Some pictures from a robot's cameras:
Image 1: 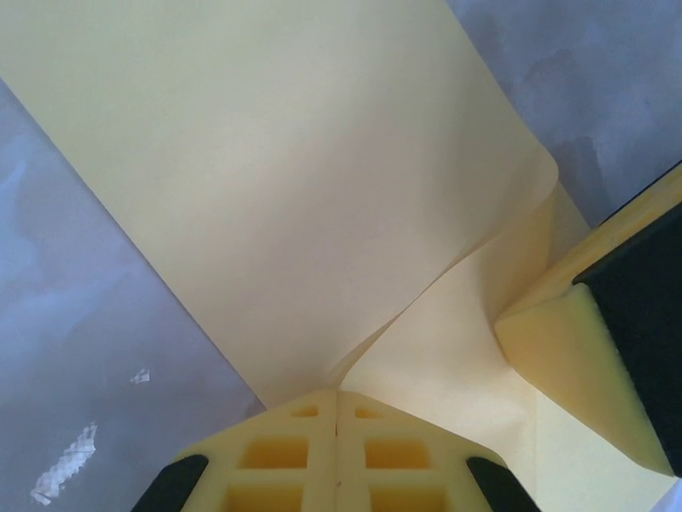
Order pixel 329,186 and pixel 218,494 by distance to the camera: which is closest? Between pixel 329,186 and pixel 218,494, the one closer to the camera is pixel 218,494.
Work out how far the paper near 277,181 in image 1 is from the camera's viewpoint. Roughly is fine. The distance between the camera and the paper near 277,181 in image 1 comes out to 9 centimetres.
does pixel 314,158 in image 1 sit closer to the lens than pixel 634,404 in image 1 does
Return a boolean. False
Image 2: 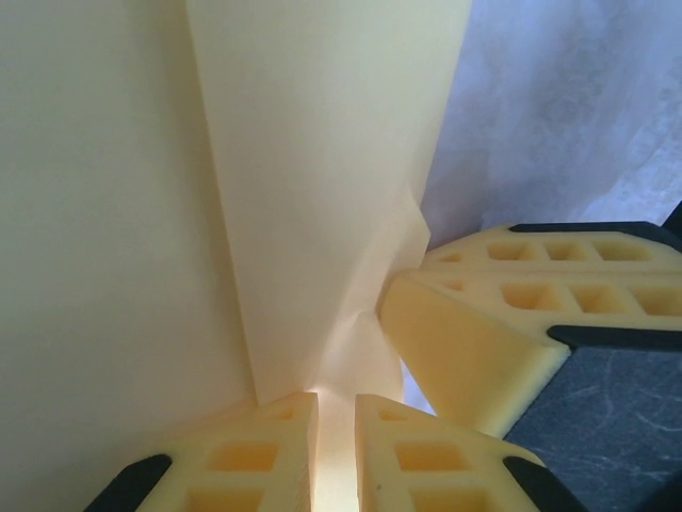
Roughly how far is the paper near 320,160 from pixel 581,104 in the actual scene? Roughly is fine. distance from the paper near 320,160 to pixel 581,104 is roughly 10 centimetres
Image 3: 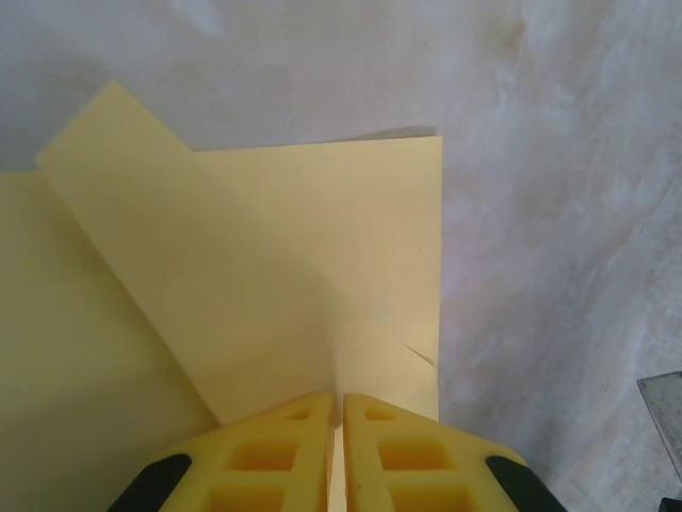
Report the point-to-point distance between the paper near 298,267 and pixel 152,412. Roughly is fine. Measured in 3D, the distance from the paper near 298,267 to pixel 152,412 is 4 centimetres.
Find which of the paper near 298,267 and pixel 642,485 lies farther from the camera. Between the paper near 298,267 and pixel 642,485, the object deeper in the scene is pixel 642,485.
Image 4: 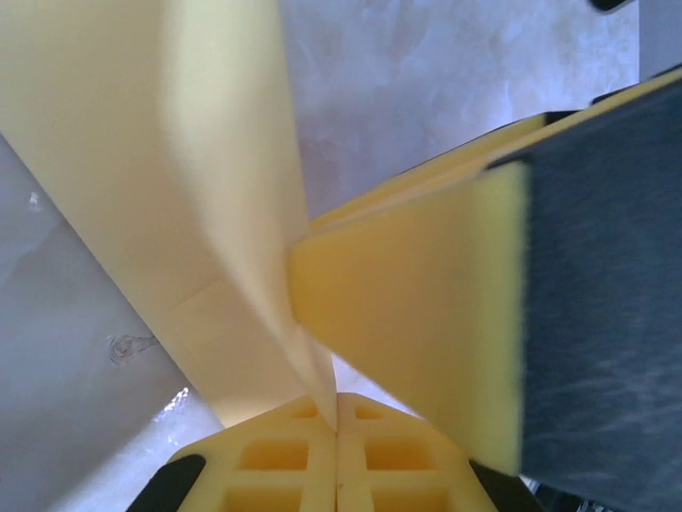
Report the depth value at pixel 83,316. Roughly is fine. From where the picture was taken, pixel 83,316 is about 9 centimetres away.
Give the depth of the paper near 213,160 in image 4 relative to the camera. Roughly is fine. The image puts the paper near 213,160 in image 4 at a depth of 10 centimetres.
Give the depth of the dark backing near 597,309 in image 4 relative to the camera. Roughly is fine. The z-distance from the camera to the dark backing near 597,309 in image 4 is 3 centimetres.
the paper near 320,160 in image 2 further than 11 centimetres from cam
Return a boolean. False
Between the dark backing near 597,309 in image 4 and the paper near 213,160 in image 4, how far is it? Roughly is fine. The distance of the paper near 213,160 in image 4 from the dark backing near 597,309 in image 4 is about 9 centimetres.
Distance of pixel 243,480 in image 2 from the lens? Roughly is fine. Relative to the camera, pixel 243,480 in image 2 sits at a depth of 6 centimetres.
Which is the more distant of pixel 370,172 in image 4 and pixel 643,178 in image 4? In terms of distance to the camera, between pixel 370,172 in image 4 and pixel 643,178 in image 4 the larger belongs to pixel 370,172 in image 4.
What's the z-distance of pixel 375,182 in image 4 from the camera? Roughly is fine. As far as I can tell, pixel 375,182 in image 4 is 14 centimetres from the camera.
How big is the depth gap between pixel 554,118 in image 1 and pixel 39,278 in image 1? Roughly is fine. The additional distance from the camera to pixel 554,118 in image 1, beyond pixel 39,278 in image 1, is 3 centimetres.
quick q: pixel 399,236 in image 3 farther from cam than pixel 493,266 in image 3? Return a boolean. False
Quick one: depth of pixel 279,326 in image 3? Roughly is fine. The estimated depth of pixel 279,326 in image 3 from the camera is 8 centimetres.
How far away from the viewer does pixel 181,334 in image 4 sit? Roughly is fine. Along the camera's viewing axis, pixel 181,334 in image 4 is 10 centimetres out.
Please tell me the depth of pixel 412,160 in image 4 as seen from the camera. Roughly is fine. The distance from the camera to pixel 412,160 in image 4 is 15 centimetres.
